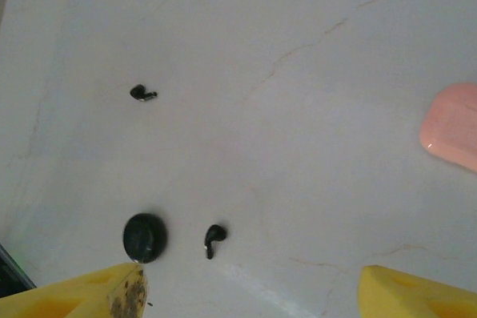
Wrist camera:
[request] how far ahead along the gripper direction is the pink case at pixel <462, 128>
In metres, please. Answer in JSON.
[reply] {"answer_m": 0.097}
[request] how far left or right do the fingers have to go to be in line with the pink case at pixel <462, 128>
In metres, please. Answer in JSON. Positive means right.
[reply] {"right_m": 0.118}
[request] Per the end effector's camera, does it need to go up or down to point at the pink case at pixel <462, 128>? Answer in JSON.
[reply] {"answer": "up"}
